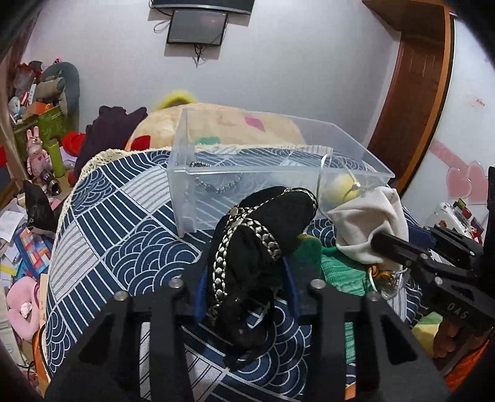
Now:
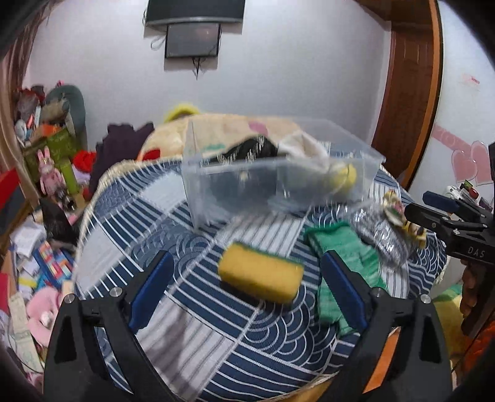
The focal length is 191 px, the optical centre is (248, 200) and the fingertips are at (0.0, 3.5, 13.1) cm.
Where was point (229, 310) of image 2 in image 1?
[215, 337]
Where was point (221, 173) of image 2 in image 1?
[212, 175]
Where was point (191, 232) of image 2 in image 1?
[175, 238]
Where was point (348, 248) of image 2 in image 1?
[352, 275]
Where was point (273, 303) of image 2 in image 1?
[266, 331]
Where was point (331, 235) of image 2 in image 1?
[333, 258]
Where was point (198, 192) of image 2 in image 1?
[185, 193]
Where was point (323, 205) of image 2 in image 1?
[324, 219]
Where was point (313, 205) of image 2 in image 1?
[313, 218]
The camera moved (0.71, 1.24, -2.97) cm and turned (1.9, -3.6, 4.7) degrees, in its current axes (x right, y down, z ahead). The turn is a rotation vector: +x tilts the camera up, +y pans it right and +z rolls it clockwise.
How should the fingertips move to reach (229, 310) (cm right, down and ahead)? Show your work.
Match in image 1: (215, 337)
Lens distortion: too large to triangulate
Depth by eye ≈ 13.6 cm
Right of the camera ≈ -1.5 cm
Down from the camera ≈ 9.0 cm
Offset = (right, down, depth) - fingertips = (-1.5, 9.0, 13.6) - (0.0, 3.5, 13.1) = (-1.5, 5.5, 0.5) cm
Is that point where the fingertips would close? no
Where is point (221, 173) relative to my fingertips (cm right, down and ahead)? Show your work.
Match in image 1: (212, 175)
Lens distortion: small
Corrected for the turn = (212, 175) rotated by (-1.9, 3.6, -4.7) degrees = (223, 184)
Shift in y = 184 - 173 = 11 px
Pixels from centre = 184 - 200 = -16 px
Depth = (focal length · move down - pixels from centre · move ahead) / shift = (191 · 1.24 - (-16) · (-2.97)) / 11 = (236.84 - 47.52) / 11 = 189.32 / 11 = 17.2 cm
Right of the camera = (x - centre x) · depth / focal length = (221 - 248) · 17.2 / 191 = -2.4 cm
Down from the camera = (y - centre y) · depth / focal length = (173 - 200) · 17.2 / 191 = -2.4 cm
Offset = (right, down, depth) - fingertips = (-2.4, -2.4, 17.2) - (0.0, 3.5, 13.1) = (-2.4, -5.9, 4.1) cm
Is that point where the fingertips would close? no
